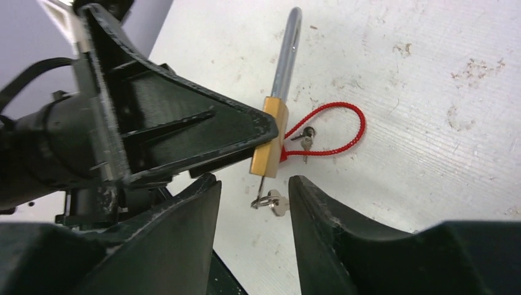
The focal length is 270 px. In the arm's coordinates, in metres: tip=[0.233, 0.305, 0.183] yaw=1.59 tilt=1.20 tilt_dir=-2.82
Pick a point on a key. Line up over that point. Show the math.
Key: at (306, 142)
Where the gripper would land: (266, 181)
Error right in the picture ≈ -0.054 m (measured parallel to the ground, though from here the point appears right of the landing spot)
Error up in the picture ≈ 0.063 m
Picture right, in the arm's axes = (cos(yaw), sin(yaw)) = (cos(1.59), sin(1.59)) = (-0.019, 1.000)
Picture up, in the arm's axes = (-sin(yaw), cos(yaw)) = (-1.000, -0.019)
Move = error right × picture right + error up × picture up = -0.054 × (-0.019, 1.000) + 0.063 × (-1.000, -0.019) = (-0.062, -0.055) m
Target = tip + move = (0.233, 0.305) + (-0.062, -0.055) = (0.171, 0.250) m
Distance to move = √((-0.062)² + (-0.055)²) = 0.083 m
Lined up before the move (within 0.02 m)? 0.083 ≥ 0.02, so no
